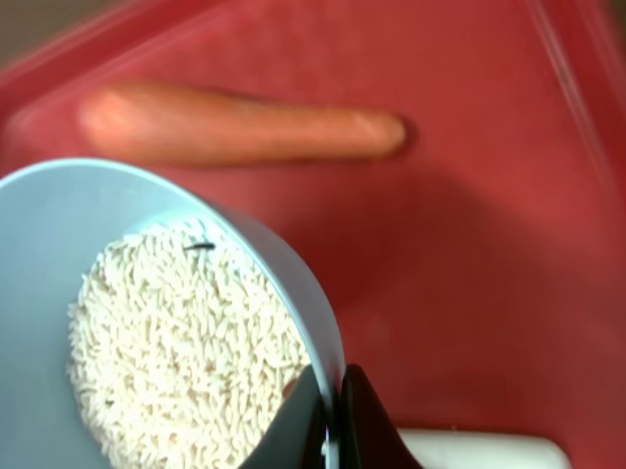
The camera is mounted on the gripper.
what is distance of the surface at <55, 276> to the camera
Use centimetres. ~14.2cm
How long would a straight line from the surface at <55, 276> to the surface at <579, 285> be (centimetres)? ~19.3cm
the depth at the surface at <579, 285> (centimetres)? ~16.4cm
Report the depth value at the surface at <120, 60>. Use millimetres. ~211mm
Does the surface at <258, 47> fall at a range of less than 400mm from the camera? yes
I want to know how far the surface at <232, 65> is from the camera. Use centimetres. ~19.8cm
